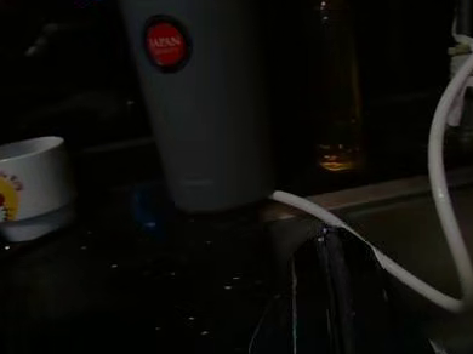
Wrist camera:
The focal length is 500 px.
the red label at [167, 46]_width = 38 mm.
